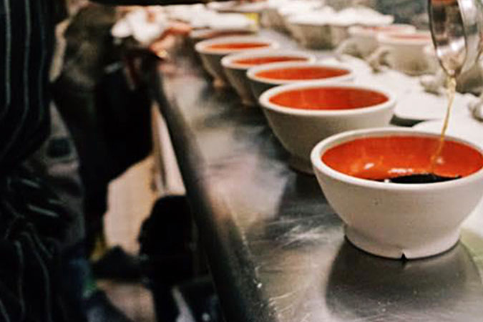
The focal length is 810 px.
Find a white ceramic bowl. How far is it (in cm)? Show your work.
Location: (398, 202)
Edge pixels: (319, 180), (471, 210)
Size in pixels = √((471 − 319)² + (210 − 180)²) = 155 px
Actual size ≈ 9.8 cm
Depth = focal length × actual size ÷ size in pixels = 810 × 9.8 ÷ 155 = 51.2 cm
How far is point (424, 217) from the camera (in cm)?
50.1
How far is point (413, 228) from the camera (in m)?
0.50
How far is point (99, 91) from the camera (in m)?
1.68
